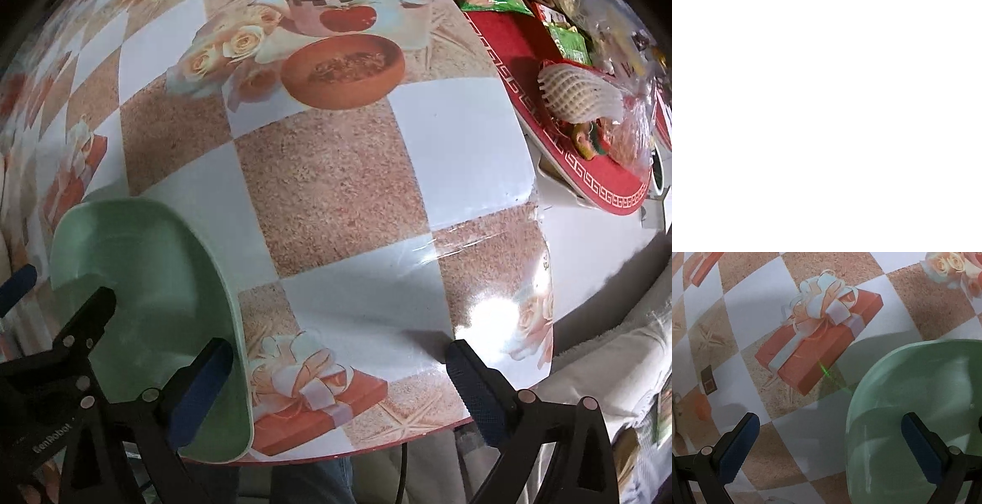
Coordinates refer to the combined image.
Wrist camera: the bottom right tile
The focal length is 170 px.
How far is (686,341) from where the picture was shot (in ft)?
0.491

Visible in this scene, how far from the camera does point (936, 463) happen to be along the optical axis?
0.058 meters

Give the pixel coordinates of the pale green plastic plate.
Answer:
(938, 387)

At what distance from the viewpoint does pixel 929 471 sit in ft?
0.203

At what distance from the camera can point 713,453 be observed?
62 millimetres
